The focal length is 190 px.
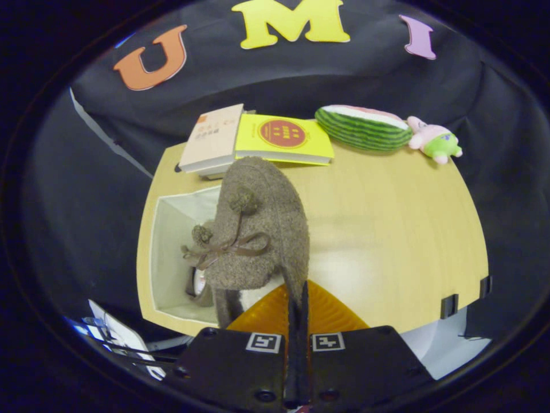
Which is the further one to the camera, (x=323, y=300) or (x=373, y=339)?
(x=323, y=300)

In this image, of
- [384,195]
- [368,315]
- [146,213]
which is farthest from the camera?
[146,213]

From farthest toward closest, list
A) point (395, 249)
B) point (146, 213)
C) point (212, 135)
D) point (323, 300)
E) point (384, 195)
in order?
point (146, 213) > point (212, 135) > point (384, 195) > point (395, 249) > point (323, 300)

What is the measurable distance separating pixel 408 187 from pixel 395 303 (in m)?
0.369

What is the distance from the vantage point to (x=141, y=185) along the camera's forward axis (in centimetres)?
81.9

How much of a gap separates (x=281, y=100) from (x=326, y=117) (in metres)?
0.250

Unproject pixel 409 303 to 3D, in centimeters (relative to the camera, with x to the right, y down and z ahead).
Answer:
(30.0, 25.6, 29.1)

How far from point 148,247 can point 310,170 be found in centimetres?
60.2

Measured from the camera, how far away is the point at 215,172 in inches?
20.90

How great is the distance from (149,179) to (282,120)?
809 mm

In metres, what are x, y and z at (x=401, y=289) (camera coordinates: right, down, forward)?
(0.283, 0.218, 0.314)

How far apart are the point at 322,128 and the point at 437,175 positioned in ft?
1.423

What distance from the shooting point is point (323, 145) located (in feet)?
1.680

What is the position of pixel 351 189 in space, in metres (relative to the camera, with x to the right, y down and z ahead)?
(0.204, -0.054, 0.473)

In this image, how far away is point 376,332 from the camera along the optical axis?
0.058 metres

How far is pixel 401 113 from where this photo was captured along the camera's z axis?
618 mm

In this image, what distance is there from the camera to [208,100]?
0.591 metres

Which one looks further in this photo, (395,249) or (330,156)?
(330,156)

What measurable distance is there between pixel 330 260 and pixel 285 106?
0.648 meters

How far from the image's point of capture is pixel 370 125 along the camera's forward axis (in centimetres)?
41.4

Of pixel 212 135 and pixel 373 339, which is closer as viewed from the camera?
pixel 373 339

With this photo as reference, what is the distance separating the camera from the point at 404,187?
44.4 cm

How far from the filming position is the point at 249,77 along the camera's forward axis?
1.702ft
